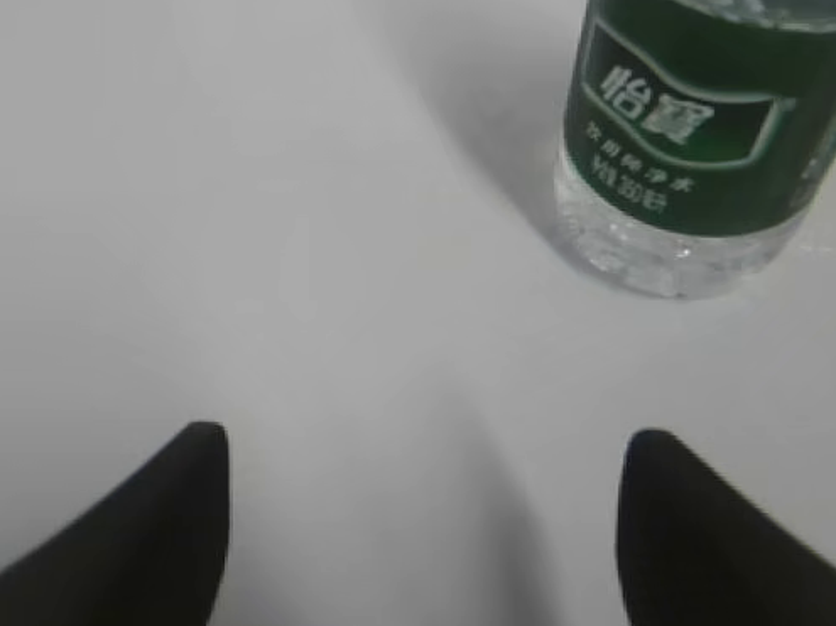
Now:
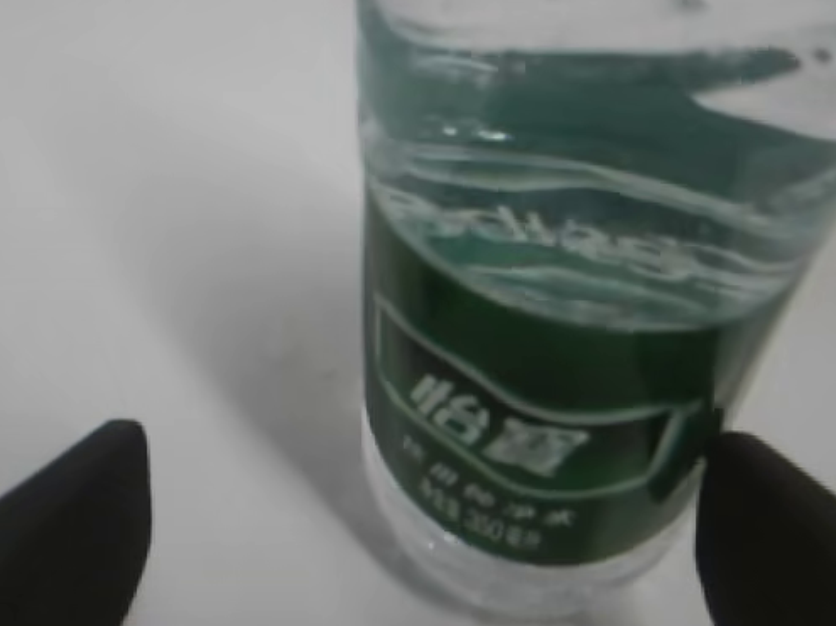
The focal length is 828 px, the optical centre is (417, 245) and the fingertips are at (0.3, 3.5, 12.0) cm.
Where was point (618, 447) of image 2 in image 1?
[733, 127]
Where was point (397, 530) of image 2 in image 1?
[567, 220]
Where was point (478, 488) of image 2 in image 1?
[632, 157]
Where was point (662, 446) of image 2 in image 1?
[762, 133]
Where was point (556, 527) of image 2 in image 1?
[678, 192]
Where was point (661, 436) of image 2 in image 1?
[763, 123]
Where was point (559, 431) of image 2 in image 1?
[695, 105]
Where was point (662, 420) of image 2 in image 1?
[766, 108]
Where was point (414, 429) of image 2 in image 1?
[598, 114]
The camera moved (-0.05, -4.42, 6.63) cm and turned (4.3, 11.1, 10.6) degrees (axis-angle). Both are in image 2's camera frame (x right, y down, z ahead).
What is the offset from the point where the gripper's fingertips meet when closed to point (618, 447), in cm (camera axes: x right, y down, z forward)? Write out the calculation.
Match in image 1: (733, 127)
Lens distortion: small
Corrected for the turn = (733, 127) rotated by (-4.3, -11.1, -10.6) degrees = (539, 156)
Shift in y = 156 - 447 = -291 px
Pixels from centre = 156 - 245 = -89 px
Depth = (focal length * move down - pixels from centre * move ahead) / shift = (828 * (-4.42) - (-89) * 6.63) / (-291) = (-3659.76 - (-590.07)) / (-291) = -3069.69 / (-291) = 10.5 cm
Right of the camera = (x - centre x) * depth / focal length = (618 - 417) * 10.5 / 828 = 2.5 cm
Down from the camera = (y - centre y) * depth / focal length = (447 - 245) * 10.5 / 828 = 2.6 cm
From the fingertips = (right, down, depth) - fingertips = (2.5, 2.6, 10.5) - (0.3, 3.5, 12.0) = (2.2, -0.9, -1.5) cm
Between the fingers? maybe
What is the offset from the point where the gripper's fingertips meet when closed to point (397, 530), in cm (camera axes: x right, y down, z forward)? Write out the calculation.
Match in image 1: (567, 220)
Lens distortion: small
Corrected for the turn = (567, 220) rotated by (-4.3, -11.1, -10.6) degrees = (404, 270)
Shift in y = 270 - 530 = -260 px
Pixels from centre = 270 - 245 = 25 px
Depth = (focal length * move down - pixels from centre * move ahead) / shift = (828 * (-4.42) - 25 * 6.63) / (-260) = (-3659.76 - 165.75) / (-260) = -3825.51 / (-260) = 14.7 cm
Right of the camera = (x - centre x) * depth / focal length = (397 - 417) * 14.7 / 828 = -0.4 cm
Down from the camera = (y - centre y) * depth / focal length = (530 - 245) * 14.7 / 828 = 5.1 cm
From the fingertips = (right, down, depth) - fingertips = (-0.4, 5.1, 14.7) - (0.3, 3.5, 12.0) = (-0.7, 1.6, 2.7) cm
Between the fingers? no
